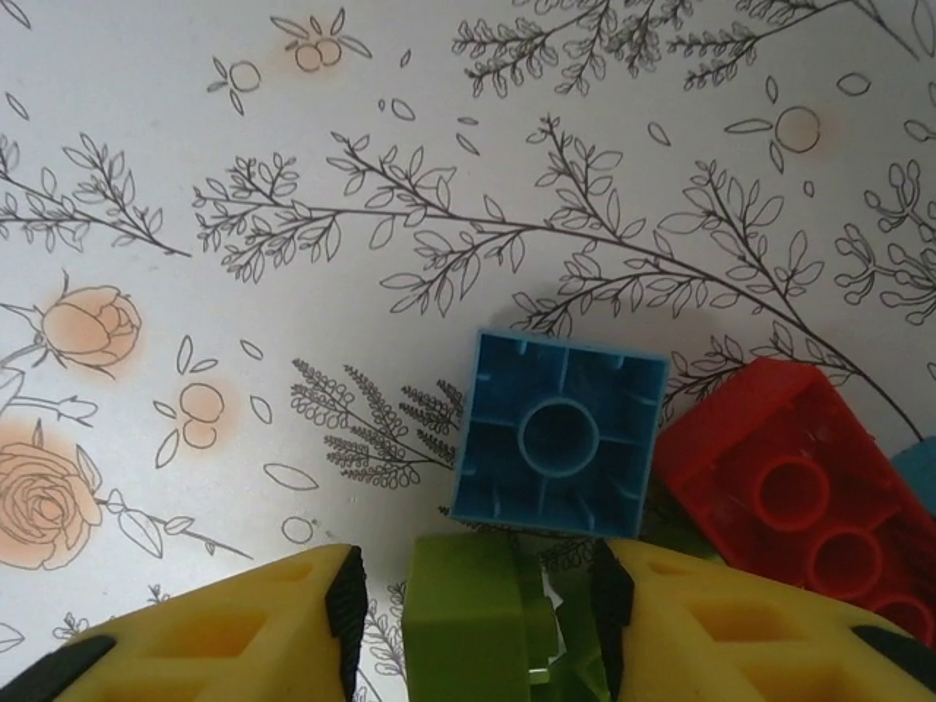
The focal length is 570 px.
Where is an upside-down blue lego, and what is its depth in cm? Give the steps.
Position in the image: (556, 446)
Opposite edges: (544, 528), (574, 344)
Span in the image = √((574 − 544)² + (528 − 344)²) = 186 px
Actual span ≈ 3.1 cm
Depth = focal length × actual span / span in the image = 570 × 3.1 / 186 = 9.5 cm
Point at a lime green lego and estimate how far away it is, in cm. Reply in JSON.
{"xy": [468, 631], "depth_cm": 8.3}
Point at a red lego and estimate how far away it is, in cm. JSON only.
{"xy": [797, 497], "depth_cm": 9.8}
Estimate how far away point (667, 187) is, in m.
0.112
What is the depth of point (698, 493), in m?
0.101
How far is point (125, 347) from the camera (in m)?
0.113
